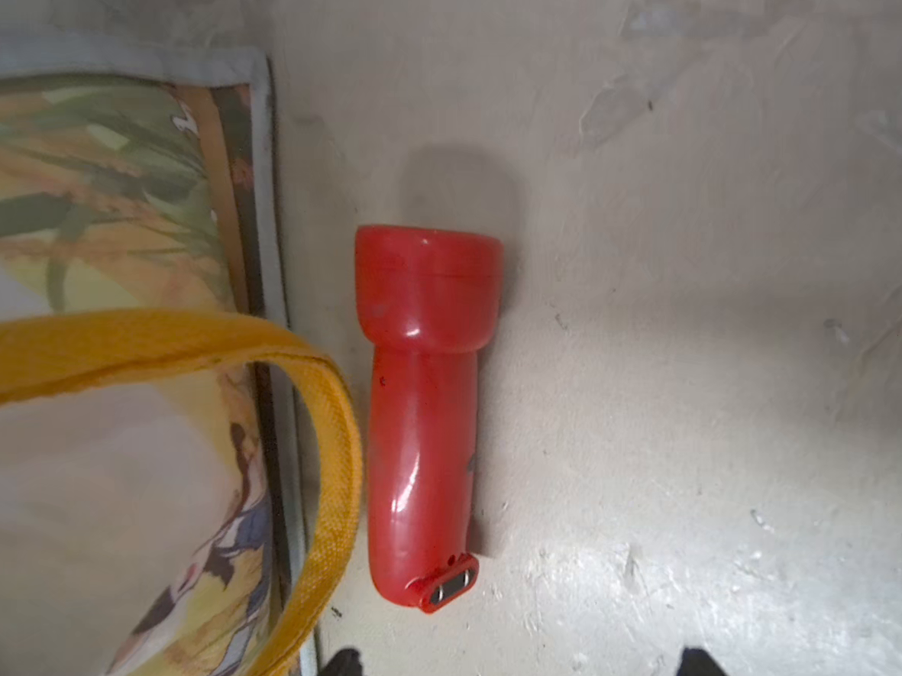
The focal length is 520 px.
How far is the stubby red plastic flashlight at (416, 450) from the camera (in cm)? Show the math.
True size ≈ 11.5 cm
Opposite edges: (407, 605), (430, 230)
Size in the image = √((430 - 407)² + (605 - 230)²) = 376 px
Distance from the camera = focal length × true size / size in the image = 520 × 11.5 / 376 = 15.9 cm
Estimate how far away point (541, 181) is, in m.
0.17
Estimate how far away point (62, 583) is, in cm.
10.4
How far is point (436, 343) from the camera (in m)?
0.15
